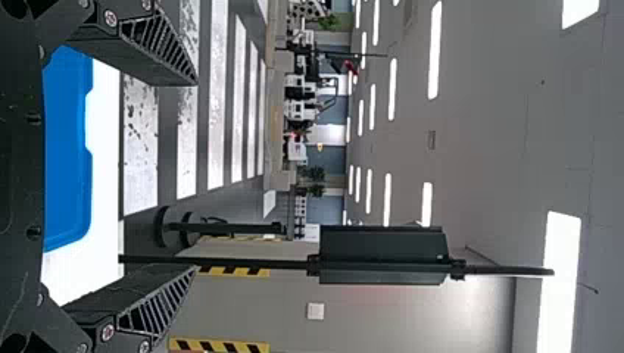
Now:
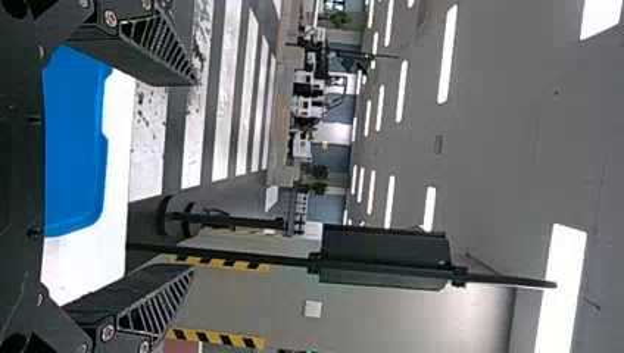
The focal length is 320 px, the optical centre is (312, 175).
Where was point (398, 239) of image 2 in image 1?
[395, 235]
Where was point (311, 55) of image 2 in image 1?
[300, 58]
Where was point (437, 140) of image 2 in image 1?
[430, 135]
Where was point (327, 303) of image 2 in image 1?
[329, 305]
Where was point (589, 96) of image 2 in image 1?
[574, 83]
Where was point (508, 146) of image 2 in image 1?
[499, 137]
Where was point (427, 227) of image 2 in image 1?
[425, 222]
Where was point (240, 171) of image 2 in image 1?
[236, 178]
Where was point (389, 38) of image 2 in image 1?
[377, 38]
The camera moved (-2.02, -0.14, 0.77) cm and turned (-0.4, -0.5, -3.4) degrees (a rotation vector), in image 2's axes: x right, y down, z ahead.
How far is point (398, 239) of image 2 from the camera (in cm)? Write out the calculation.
In image 1: (395, 235)
Lens distortion: small
Corrected for the turn = (395, 235) rotated by (0.4, 0.5, 3.4) degrees = (394, 238)
Shift in x = 394 − 398 = -4 px, too small to triangulate
Estimated depth ≈ 178.4 cm
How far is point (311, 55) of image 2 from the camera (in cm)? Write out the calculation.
In image 1: (300, 58)
Lens distortion: small
Corrected for the turn = (300, 58) rotated by (0.4, 0.5, 3.4) degrees = (310, 55)
Shift in x = 310 − 311 = -1 px, too small to triangulate
Estimated depth ≈ 942.1 cm
